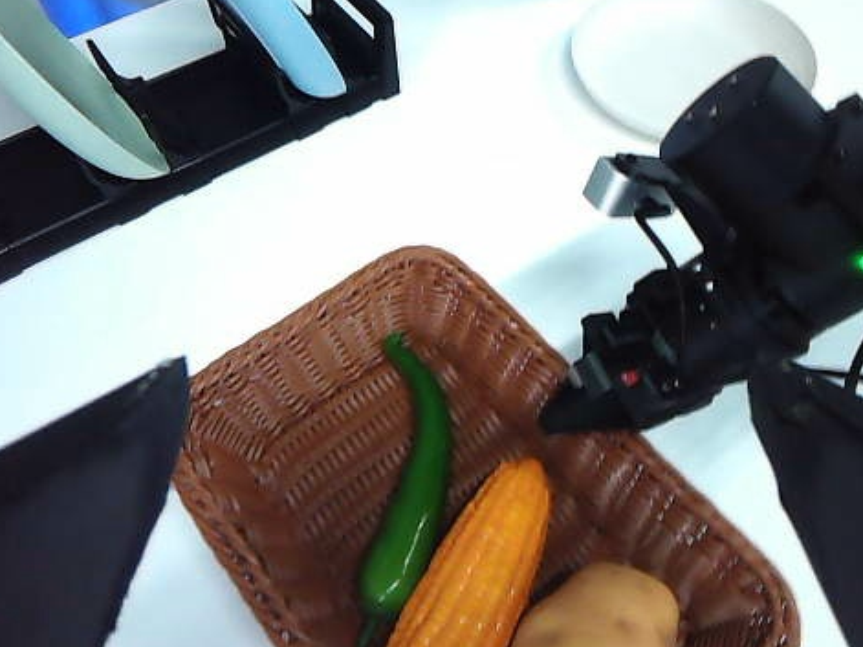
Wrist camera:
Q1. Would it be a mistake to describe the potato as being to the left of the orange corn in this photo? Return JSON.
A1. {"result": "yes"}

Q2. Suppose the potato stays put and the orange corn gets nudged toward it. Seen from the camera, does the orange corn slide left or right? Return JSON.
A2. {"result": "right"}

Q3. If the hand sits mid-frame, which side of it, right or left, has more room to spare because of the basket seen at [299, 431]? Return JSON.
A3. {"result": "right"}

